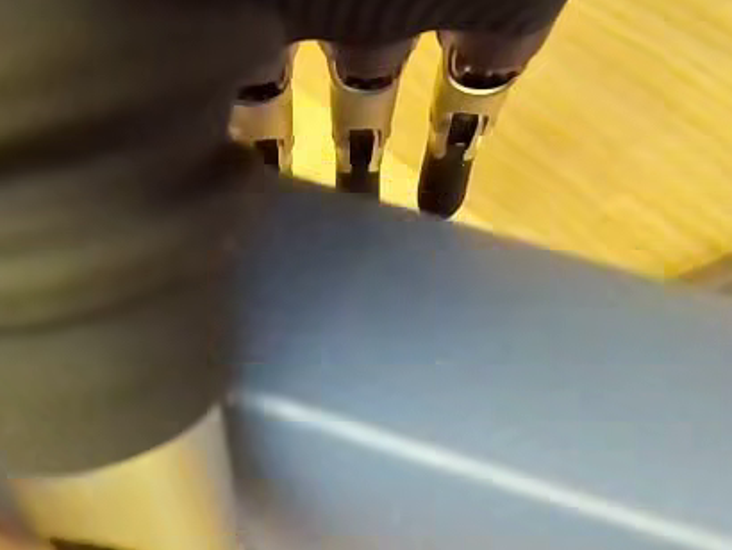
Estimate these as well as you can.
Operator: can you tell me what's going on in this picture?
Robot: it's a blurry close-up of robotic fingers at the edge of a smooth blue-grey object, with a yellowish wood-grain surface behind them.
Operator: Estimate depth: the point at x=554, y=443. Use a full sentence.
Robot: In camera coordinates, the point at x=554, y=443 has a depth of 8.2 centimeters.
Operator: Which is the more distant of the surface at x=83, y=459 and the surface at x=424, y=447? Use a full sentence.
Robot: When the surface at x=83, y=459 and the surface at x=424, y=447 are compared by camera distance, the farther is the surface at x=424, y=447.
Operator: Which is closest to the camera between the surface at x=516, y=295 and the surface at x=434, y=147? Use a full sentence.
Robot: Comparing how far the surface at x=516, y=295 and the surface at x=434, y=147 are from the camera, the nearer is the surface at x=516, y=295.
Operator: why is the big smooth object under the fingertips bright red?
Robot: it's not red, it's blue-grey.
Operator: What's the depth of the surface at x=359, y=472 in this frame? Use a full sentence.
Robot: The camera sees the surface at x=359, y=472 at a depth of 8.3 centimeters.
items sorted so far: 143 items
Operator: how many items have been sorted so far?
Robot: 143 items
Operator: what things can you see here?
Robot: some robotic fingers, a big blue-grey object, a yellowish wood-grain surface and a dark blurry rounded shape on the left.
